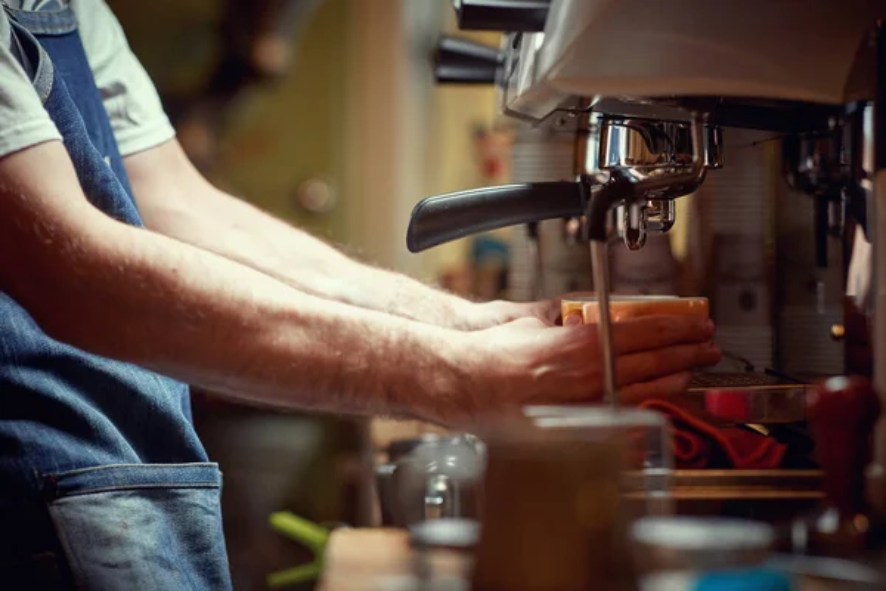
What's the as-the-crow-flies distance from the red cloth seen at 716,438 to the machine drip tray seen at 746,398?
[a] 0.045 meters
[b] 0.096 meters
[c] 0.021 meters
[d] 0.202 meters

a

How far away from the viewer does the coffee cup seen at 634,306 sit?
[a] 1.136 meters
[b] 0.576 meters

a

